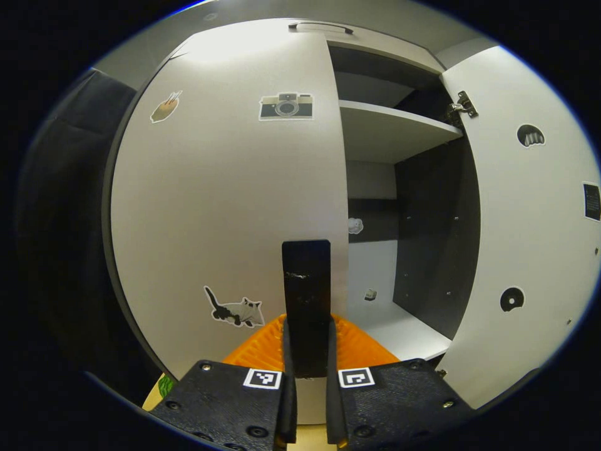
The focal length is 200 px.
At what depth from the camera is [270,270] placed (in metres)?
0.158

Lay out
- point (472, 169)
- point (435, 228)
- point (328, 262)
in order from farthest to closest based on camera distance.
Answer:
point (435, 228) > point (472, 169) > point (328, 262)

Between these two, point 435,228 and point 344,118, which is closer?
point 344,118

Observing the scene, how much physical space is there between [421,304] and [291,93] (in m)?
0.445

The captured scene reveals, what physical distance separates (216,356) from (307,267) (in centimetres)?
16.5

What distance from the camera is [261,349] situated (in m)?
0.092

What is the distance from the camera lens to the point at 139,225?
5.60 inches

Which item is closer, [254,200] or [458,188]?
[254,200]

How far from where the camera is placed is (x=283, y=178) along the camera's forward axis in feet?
0.512

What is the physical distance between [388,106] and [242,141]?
0.402 meters

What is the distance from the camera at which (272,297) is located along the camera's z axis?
0.159 metres

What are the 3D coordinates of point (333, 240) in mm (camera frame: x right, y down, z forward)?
(27, 14, 162)

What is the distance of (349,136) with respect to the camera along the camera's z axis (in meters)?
0.269

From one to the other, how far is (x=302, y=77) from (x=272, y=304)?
0.823 ft

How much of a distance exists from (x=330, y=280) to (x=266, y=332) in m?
0.059

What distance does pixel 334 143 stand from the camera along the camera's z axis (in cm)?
15.9

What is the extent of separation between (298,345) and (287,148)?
17.4 cm

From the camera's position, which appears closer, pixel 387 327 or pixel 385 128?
pixel 385 128

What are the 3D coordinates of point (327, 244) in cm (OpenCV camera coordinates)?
(1.6, 1.3, 12.3)

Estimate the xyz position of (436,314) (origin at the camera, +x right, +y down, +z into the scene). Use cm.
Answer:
(24.9, 18.7, 27.2)

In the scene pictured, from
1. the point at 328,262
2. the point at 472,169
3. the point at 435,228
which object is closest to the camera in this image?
the point at 328,262

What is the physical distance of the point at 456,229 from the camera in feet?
0.801

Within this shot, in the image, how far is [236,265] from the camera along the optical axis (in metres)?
0.155
